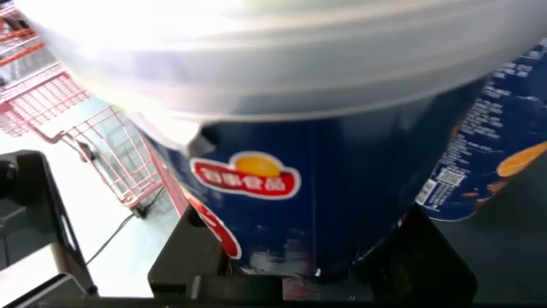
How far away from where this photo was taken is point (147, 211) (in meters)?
1.259

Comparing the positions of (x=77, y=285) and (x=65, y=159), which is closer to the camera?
(x=77, y=285)

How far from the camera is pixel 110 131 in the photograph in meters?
1.484

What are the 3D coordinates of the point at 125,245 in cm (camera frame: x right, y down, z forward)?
(-62.5, 38.5, 118.2)

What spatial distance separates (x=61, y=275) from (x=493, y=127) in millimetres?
466

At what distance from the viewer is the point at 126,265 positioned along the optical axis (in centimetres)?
113.2

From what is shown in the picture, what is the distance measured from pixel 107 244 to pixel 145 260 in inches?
7.97

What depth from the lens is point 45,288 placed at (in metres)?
0.348

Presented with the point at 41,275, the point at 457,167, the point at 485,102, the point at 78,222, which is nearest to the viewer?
the point at 485,102

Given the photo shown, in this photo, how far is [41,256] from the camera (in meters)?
0.367

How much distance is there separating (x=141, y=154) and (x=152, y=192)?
221mm

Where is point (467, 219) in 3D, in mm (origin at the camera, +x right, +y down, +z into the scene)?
(148, 49, 211)

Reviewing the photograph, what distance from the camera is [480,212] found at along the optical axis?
0.211m

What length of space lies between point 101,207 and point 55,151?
0.436 meters

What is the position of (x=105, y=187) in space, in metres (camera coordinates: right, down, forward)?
(-0.799, 0.160, 1.334)

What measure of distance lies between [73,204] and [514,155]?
5.183 ft

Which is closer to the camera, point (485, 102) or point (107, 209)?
point (485, 102)

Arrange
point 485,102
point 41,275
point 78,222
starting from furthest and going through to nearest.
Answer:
point 78,222, point 41,275, point 485,102

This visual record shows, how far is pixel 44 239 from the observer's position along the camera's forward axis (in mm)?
382

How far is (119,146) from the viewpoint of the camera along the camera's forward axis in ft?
4.733

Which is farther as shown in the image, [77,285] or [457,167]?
[77,285]

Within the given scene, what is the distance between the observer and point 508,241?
0.647 feet

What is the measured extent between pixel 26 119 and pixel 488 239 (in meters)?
1.140
